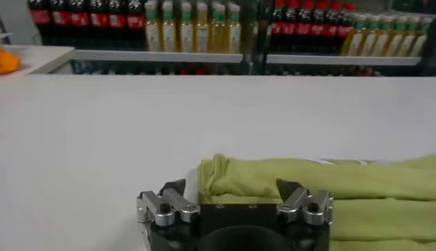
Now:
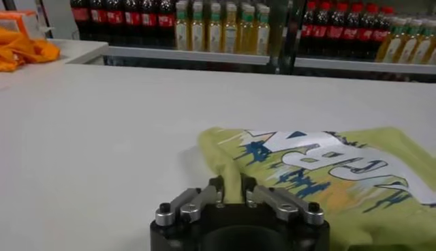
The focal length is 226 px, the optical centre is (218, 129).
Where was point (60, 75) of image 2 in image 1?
[24, 88]
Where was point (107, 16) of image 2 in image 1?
[72, 18]
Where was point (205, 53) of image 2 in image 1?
[178, 54]
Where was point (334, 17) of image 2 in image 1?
[301, 14]
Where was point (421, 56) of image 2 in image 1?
[380, 49]
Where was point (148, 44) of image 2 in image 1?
[118, 47]
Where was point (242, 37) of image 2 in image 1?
[214, 36]
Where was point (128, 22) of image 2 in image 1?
[95, 24]
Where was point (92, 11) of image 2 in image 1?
[54, 13]
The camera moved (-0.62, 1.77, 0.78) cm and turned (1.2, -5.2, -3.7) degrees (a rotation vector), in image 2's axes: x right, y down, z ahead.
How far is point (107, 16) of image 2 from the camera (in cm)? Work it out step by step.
Match in image 1: (72, 18)
Lens distortion: small
Corrected for the turn = (72, 18) rotated by (-1.2, 5.2, 3.7) degrees = (107, 21)
Disparity in y = 21 - 16 = 5 px, too small to triangulate
Depth: about 94.1 cm
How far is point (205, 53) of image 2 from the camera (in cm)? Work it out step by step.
Match in image 1: (178, 54)
Lens distortion: small
Corrected for the turn = (178, 54) rotated by (-1.2, 5.2, 3.7) degrees = (204, 58)
Disparity in y = 58 - 53 = 5 px, too small to triangulate
Depth: about 100.9 cm
